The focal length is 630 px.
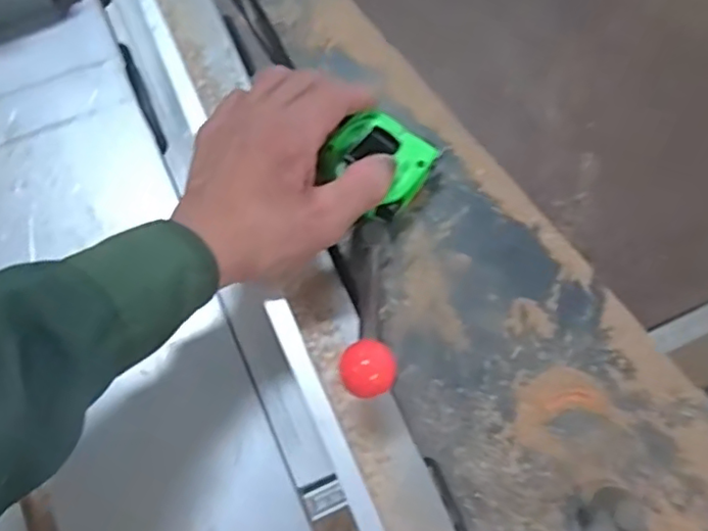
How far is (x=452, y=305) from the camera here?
0.41m

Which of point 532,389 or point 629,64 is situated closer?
point 532,389

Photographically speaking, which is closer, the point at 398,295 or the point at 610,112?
the point at 398,295

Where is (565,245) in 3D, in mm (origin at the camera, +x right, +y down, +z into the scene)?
(141, -13, 422)

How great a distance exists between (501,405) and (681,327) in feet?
0.57

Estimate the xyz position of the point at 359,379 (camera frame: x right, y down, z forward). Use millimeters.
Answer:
(3, 60, 332)

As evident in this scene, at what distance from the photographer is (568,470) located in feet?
1.27

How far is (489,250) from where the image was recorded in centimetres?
42.0

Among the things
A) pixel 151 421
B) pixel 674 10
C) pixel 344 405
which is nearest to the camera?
pixel 344 405

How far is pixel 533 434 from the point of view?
393mm

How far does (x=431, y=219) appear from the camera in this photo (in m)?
0.42

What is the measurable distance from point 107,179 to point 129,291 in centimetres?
21.8

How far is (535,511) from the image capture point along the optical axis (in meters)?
0.38

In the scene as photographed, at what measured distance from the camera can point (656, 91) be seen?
0.52 metres

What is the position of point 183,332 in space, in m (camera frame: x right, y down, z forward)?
(-0.122, 0.048, 0.453)

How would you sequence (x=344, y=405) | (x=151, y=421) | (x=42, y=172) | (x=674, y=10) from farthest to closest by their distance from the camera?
1. (x=674, y=10)
2. (x=42, y=172)
3. (x=151, y=421)
4. (x=344, y=405)

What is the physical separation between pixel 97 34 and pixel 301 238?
1.012 ft

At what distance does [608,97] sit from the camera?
51.9 cm

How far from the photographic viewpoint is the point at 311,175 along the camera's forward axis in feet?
1.15

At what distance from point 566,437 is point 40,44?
0.50 meters

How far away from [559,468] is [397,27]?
36.2 centimetres

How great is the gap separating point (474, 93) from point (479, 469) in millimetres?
293

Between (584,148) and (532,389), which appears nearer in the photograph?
(532,389)
